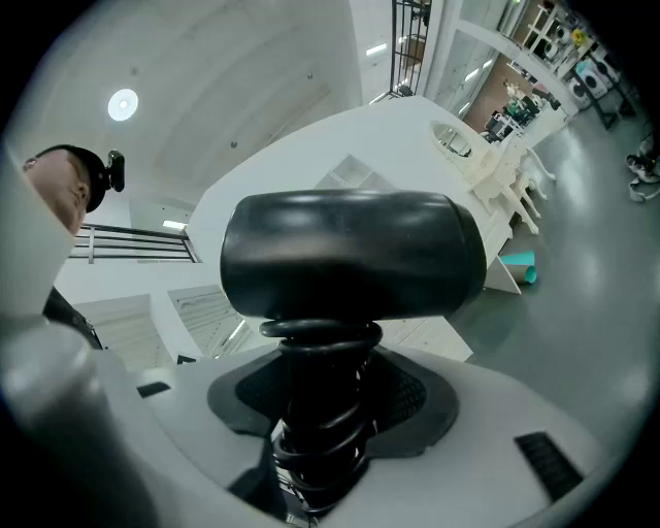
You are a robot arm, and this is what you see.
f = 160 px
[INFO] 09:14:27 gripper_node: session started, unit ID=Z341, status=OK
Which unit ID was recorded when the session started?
The recorded unit ID was Z341.

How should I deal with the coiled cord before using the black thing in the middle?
Unwind it gently, without yanking.

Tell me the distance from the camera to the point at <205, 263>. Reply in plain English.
Close to 7ft.

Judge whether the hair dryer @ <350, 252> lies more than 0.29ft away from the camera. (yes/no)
no

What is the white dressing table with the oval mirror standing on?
The white dressing table is standing on the grey floor.

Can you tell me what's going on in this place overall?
This is a wide, fisheye view of a large indoor space with pale walls, a high ceiling and a shiny grey floor. A glossy black object with a coiled cord fills the middle, and a person wearing a black cap with a device on it is at the left. White furniture and shelves of assorted items are off to the right.

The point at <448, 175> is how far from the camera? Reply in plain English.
About 4ft.

